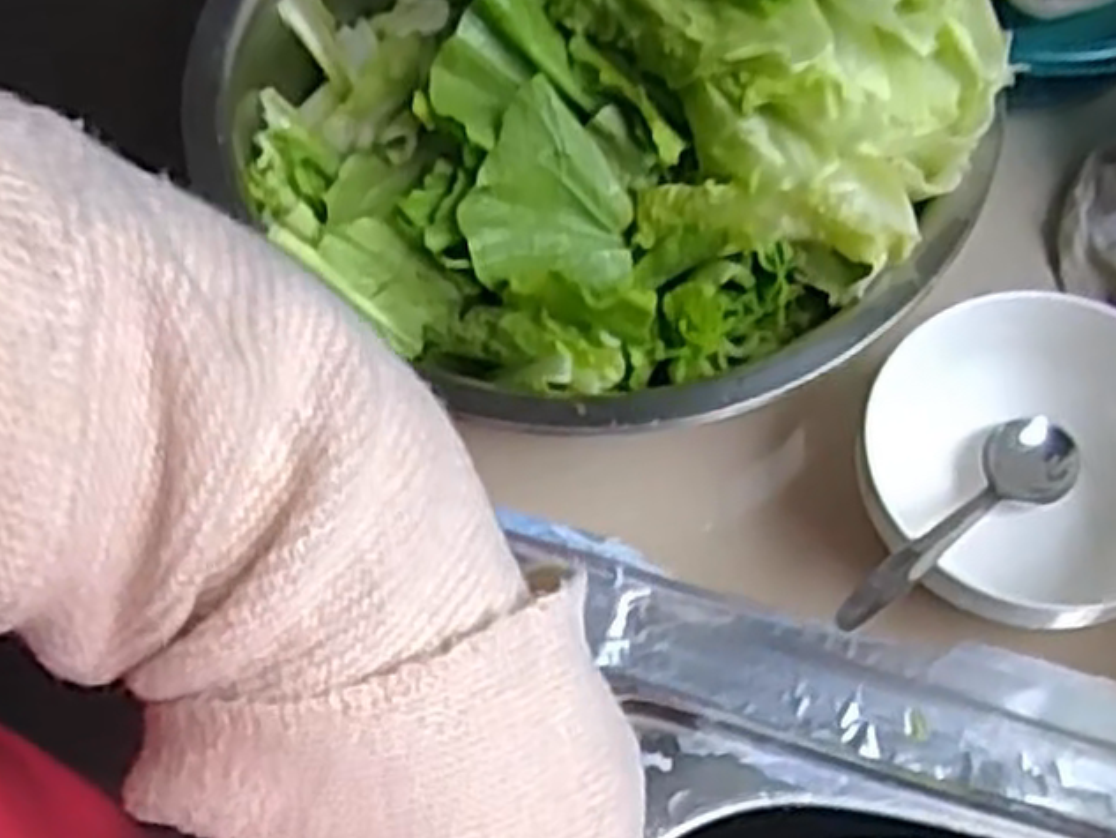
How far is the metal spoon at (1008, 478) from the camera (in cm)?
48.2
